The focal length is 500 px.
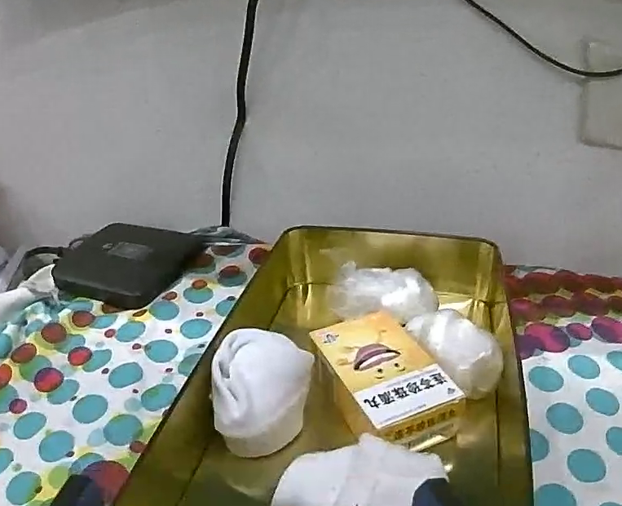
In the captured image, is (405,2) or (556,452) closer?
(556,452)

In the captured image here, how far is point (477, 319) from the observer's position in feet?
1.129

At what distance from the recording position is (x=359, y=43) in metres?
0.371

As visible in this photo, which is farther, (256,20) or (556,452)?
(256,20)

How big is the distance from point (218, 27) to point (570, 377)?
371mm

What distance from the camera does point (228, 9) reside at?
1.233ft

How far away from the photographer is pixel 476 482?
0.731ft

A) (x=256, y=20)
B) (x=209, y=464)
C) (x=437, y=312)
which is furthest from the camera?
(x=256, y=20)

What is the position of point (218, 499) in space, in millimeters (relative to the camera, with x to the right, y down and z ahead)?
(-44, 119, 219)

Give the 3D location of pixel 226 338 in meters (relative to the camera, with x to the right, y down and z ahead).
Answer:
(-0.044, 0.044, 0.257)

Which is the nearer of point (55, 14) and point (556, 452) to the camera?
point (556, 452)

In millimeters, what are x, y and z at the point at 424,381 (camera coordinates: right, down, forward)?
(59, 64, 245)

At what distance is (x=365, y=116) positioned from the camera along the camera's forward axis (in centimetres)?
39.8

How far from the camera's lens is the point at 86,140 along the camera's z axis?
453mm

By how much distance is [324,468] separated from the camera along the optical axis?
19.9 cm

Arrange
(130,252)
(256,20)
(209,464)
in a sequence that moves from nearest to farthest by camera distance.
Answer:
(209,464) → (256,20) → (130,252)

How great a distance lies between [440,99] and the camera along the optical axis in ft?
1.243

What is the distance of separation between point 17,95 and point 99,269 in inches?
8.79

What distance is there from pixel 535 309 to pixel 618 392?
0.327 ft

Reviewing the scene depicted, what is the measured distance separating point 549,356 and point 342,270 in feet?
0.508

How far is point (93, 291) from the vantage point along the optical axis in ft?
1.274

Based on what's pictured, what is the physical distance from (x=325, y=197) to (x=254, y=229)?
7.6cm

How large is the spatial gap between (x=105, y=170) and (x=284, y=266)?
0.758ft
